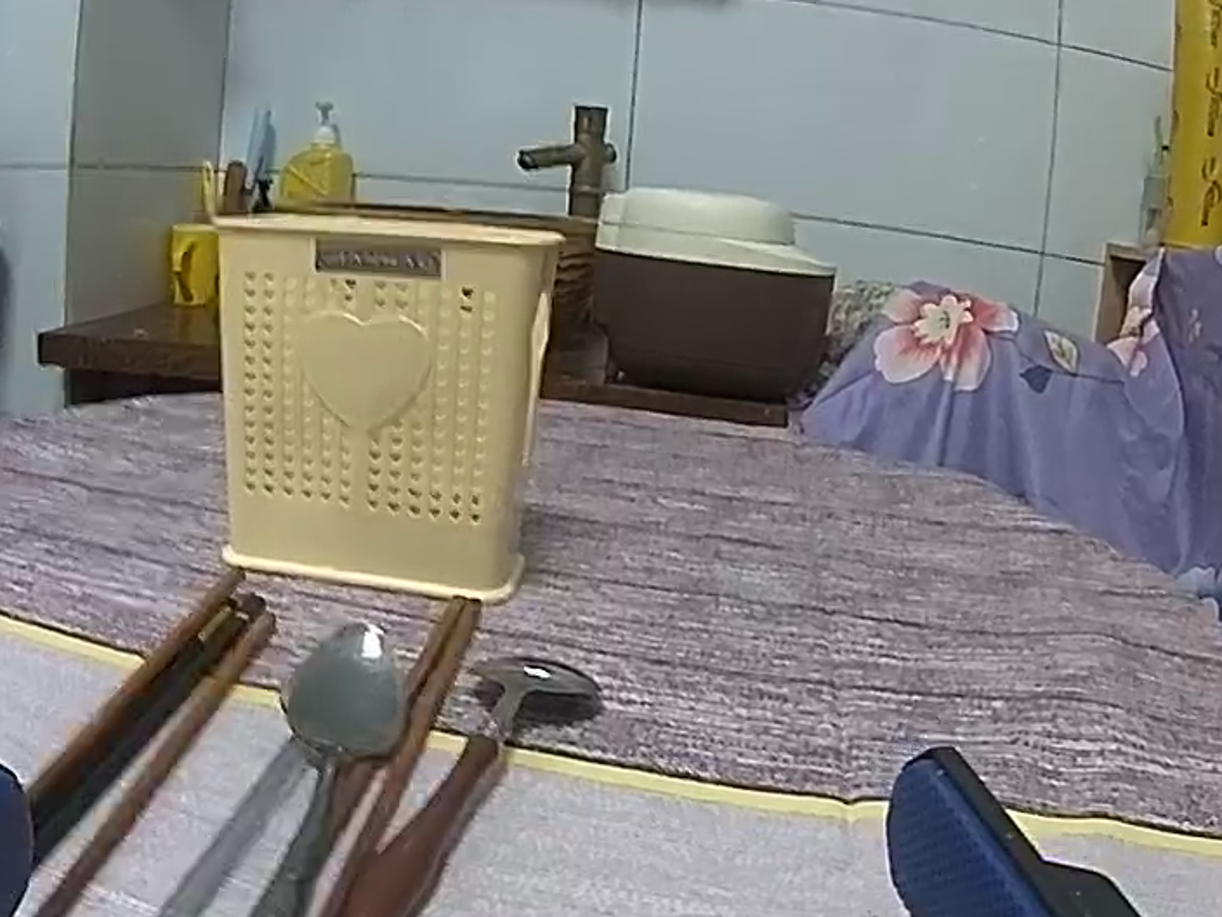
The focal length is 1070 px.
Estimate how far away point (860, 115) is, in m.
1.301
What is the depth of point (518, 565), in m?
0.478
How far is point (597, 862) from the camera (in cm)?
27.5
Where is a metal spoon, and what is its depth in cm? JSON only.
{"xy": [344, 702], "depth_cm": 31.9}
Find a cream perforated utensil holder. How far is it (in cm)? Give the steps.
Pixel: (382, 349)
Endpoints: (358, 581), (389, 220)
Size in the image = sqrt((389 - 358)**2 + (581 - 220)**2) = 362 px
Actual size ~ 15.5 cm
Distance = focal length * actual size / size in the image = 1070 * 15.5 / 362 = 45.8 cm
